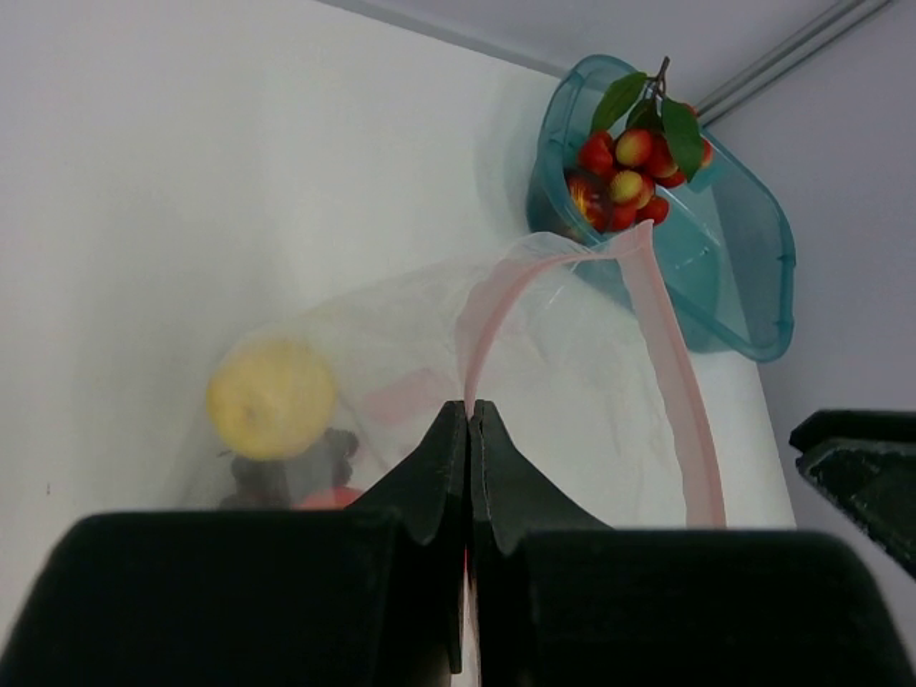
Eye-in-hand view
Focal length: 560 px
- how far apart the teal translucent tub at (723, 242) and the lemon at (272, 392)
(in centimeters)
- 64.7 centimeters
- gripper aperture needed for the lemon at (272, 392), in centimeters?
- 7.1 centimeters
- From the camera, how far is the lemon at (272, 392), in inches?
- 12.2 inches
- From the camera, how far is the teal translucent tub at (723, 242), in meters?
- 0.743 meters
